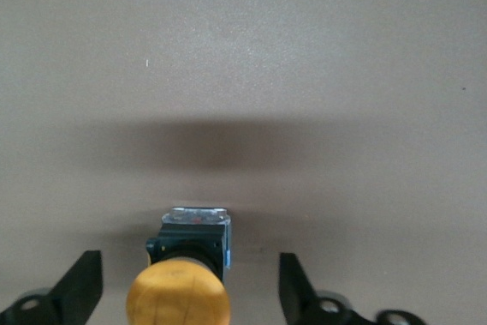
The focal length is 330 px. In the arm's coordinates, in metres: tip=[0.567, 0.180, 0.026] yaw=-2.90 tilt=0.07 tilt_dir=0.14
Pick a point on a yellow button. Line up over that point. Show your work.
Yellow button: pixel (177, 305)
Where the gripper would land: (193, 263)
Error right in the image ≈ -0.001 m
Error up in the image ≈ 0.006 m (measured in the arm's xy plane; from this camera angle, the point appears below the landing spot)
Image right, in the arm's axes = (cos(yaw), sin(yaw)) = (cos(-2.90), sin(-2.90)) = (-0.971, -0.239)
Image up, in the arm's axes = (-sin(yaw), cos(yaw)) = (0.239, -0.971)
Move = error right × image right + error up × image up = -0.001 × (-0.971, -0.239) + 0.006 × (0.239, -0.971) = (0.002, -0.006) m
Target = tip + move = (0.567, 0.180) + (0.002, -0.006) = (0.569, 0.174) m
Length of the move = √(0.002² + (-0.006)²) = 0.006 m
Lined up before the move (within 0.02 m)? 0.006 < 0.02, so yes
